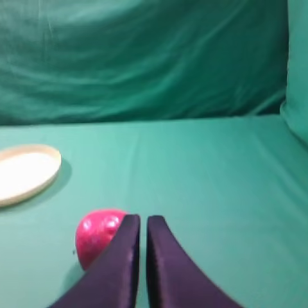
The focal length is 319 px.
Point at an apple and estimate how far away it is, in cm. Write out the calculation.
Position in the image: (97, 236)
Edge pixels: (77, 254), (112, 209)
Size in the image = sqrt((112 - 77)^2 + (254 - 209)^2) = 57 px
Actual size: about 6.4 cm
Depth = focal length * actual size / size in the image = 319 * 6.4 / 57 = 35.8 cm
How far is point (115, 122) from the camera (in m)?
0.79
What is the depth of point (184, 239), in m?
0.43
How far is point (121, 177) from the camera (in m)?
0.57
